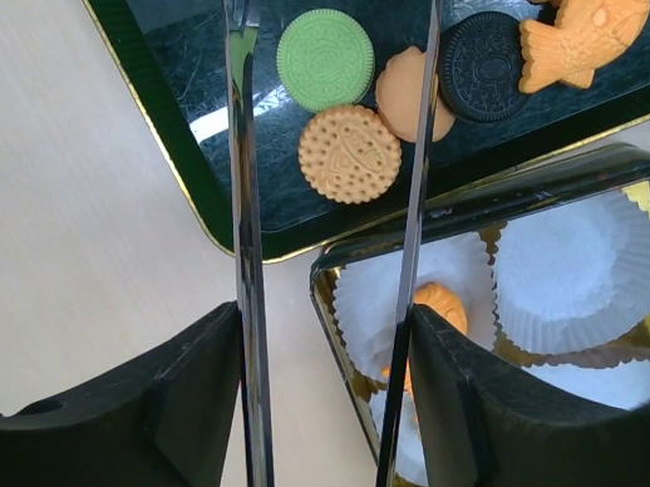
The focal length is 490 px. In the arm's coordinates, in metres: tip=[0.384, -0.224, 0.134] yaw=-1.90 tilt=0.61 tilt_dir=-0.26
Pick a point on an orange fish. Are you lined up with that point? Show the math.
Orange fish: pixel (601, 18)
Spot straight below the gripper: (339, 251)
Error right in the picture: about 0.107 m
Error up in the picture: about 0.095 m
Picture right, in the arm's axes = (cos(yaw), sin(yaw)) = (cos(-1.90), sin(-1.90)) = (-0.323, -0.946)
Picture up, in the arm's axes = (-sin(yaw), cos(yaw)) = (0.946, -0.323)
Move = error right * picture right + error up * picture up = 0.107 * (-0.323, -0.946) + 0.095 * (0.946, -0.323) = (0.055, -0.132) m
New position = tip + move = (0.384, -0.224) + (0.055, -0.132) = (0.439, -0.356) m
Distance to move = sqrt(0.055^2 + (-0.132)^2) = 0.143 m
Lined up (within 0.02 m)? 0.143 >= 0.02, so no
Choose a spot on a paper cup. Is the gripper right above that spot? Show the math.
Paper cup: pixel (582, 264)
Spot straight below the gripper: (339, 251)
Error right in the picture: about 0.122 m
Error up in the picture: about -0.017 m
Picture right, in the arm's axes = (cos(yaw), sin(yaw)) = (cos(-1.90), sin(-1.90)) = (-0.323, -0.946)
Picture up, in the arm's axes = (-sin(yaw), cos(yaw)) = (0.946, -0.323)
Move = error right * picture right + error up * picture up = 0.122 * (-0.323, -0.946) + (-0.017) * (0.946, -0.323) = (-0.055, -0.110) m
New position = tip + move = (0.384, -0.224) + (-0.055, -0.110) = (0.329, -0.334) m
Distance to move = sqrt((-0.055)^2 + (-0.110)^2) = 0.123 m
Lined up (within 0.02 m)? 0.123 >= 0.02, so no
